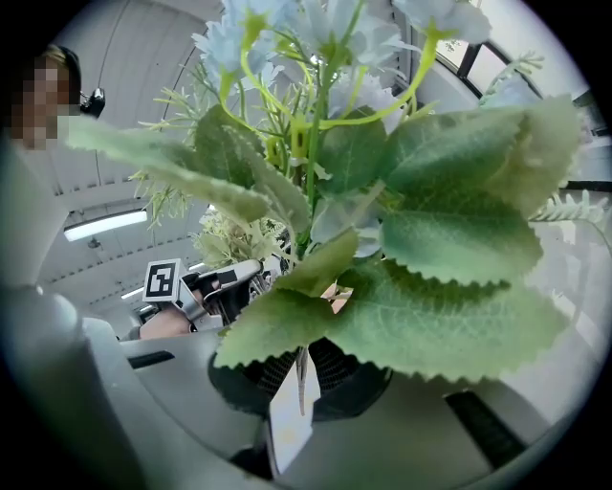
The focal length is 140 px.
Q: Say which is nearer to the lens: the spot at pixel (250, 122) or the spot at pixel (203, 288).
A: The spot at pixel (203, 288).
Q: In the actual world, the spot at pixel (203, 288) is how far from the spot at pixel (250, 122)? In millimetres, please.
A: About 2259 millimetres apart.
